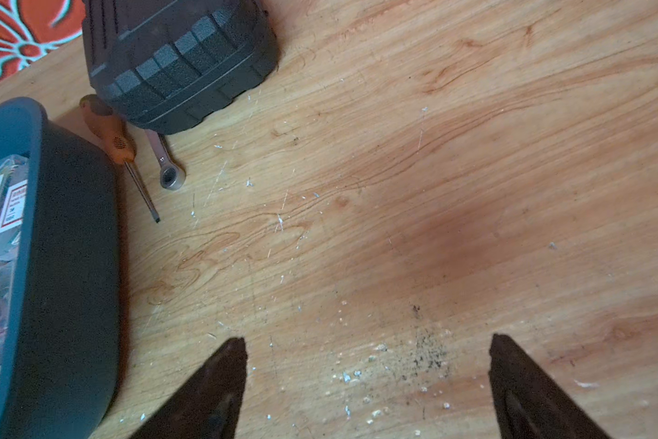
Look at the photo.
### Am I, at my fingertips, closer than 10 centimeters to the black hard case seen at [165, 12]? Write 1 for yes and 0 for no.
0

